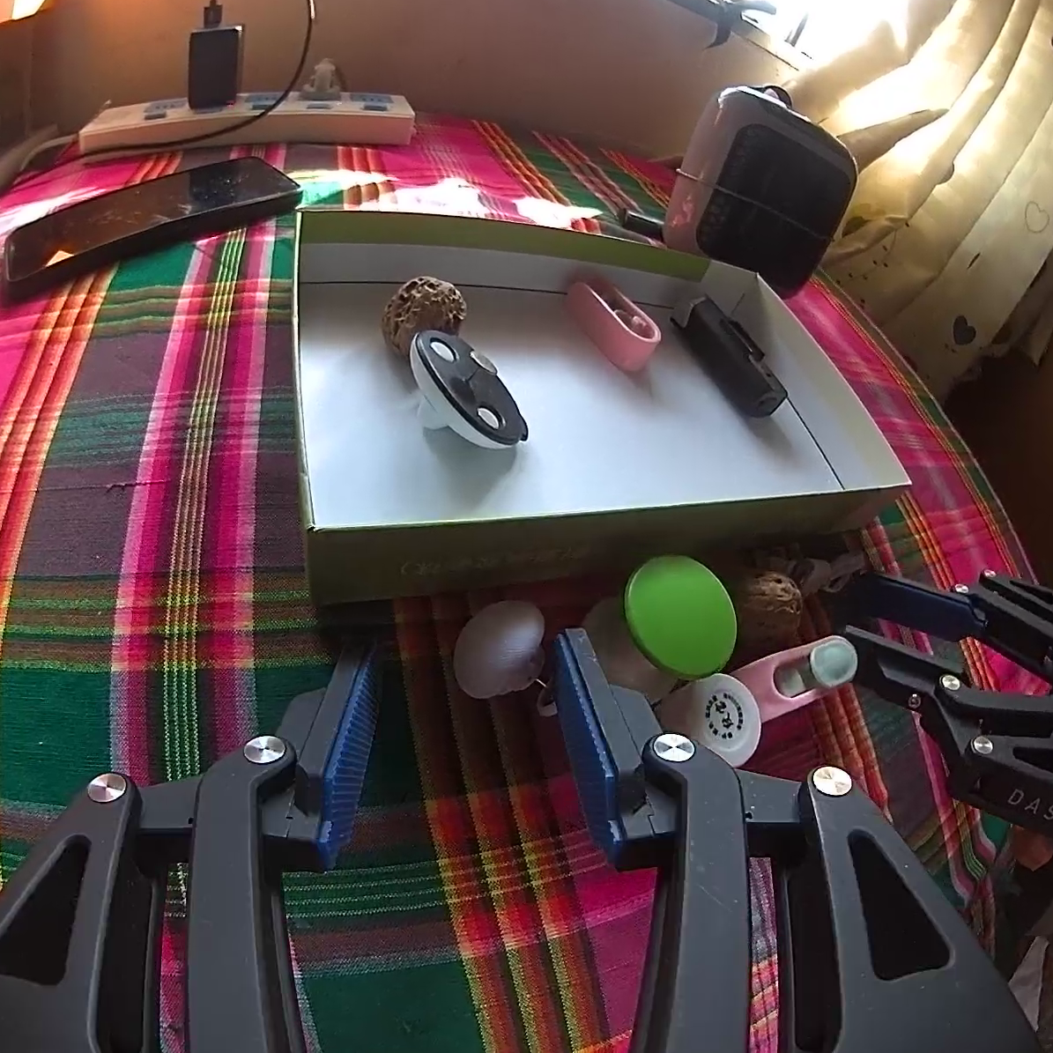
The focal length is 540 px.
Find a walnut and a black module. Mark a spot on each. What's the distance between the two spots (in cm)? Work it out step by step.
Walnut: at (424, 309), depth ≈ 17.1 cm
Black module: at (730, 358), depth ≈ 22.1 cm
Gap in the image plane ≈ 13.5 cm
Depth gap = 22.1 - 17.1 = 5.0 cm
Distance = sqrt(gap in the image plane^2 + depth gap^2) = sqrt(13.5^2 + 5.0^2) = 14.4 cm
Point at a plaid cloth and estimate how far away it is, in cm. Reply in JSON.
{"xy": [25, 525], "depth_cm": 12.4}
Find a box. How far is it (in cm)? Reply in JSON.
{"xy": [554, 552], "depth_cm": 13.3}
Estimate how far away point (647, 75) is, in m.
0.41
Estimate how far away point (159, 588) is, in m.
0.13
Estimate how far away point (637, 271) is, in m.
0.24
